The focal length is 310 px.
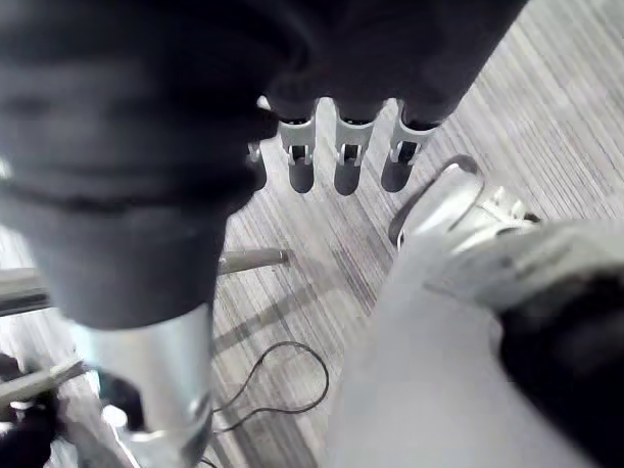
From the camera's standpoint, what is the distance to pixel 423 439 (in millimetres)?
112

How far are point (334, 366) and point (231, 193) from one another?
60.7cm

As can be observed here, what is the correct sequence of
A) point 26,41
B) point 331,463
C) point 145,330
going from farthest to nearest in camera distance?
point 331,463 > point 145,330 > point 26,41

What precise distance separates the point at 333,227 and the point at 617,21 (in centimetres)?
51.8

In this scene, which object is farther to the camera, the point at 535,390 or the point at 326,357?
the point at 326,357

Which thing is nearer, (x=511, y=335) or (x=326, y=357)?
(x=511, y=335)

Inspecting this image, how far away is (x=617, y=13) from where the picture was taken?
448 millimetres

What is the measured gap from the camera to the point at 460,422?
10.9 centimetres

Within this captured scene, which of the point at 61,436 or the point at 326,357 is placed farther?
the point at 61,436

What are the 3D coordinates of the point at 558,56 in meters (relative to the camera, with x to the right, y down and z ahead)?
(0.367, -0.264, 0.475)

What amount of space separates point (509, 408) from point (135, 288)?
123mm

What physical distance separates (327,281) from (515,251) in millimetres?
444

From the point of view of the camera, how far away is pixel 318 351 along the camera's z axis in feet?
2.002

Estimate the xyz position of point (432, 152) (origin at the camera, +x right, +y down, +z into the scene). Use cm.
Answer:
(20.5, -13.8, 54.0)

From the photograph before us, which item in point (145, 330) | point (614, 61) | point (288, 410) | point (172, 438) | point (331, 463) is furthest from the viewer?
point (288, 410)

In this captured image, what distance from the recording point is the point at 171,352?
0.082 meters

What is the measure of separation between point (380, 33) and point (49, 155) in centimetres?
6.2

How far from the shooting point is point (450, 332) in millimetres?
148

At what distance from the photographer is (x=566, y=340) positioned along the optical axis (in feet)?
0.361

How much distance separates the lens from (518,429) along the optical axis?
0.098m

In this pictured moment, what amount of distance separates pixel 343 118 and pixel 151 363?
4.30 inches

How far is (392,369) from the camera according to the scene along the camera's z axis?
150 mm

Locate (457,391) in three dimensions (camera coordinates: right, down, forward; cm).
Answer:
(5.7, 6.2, 12.0)
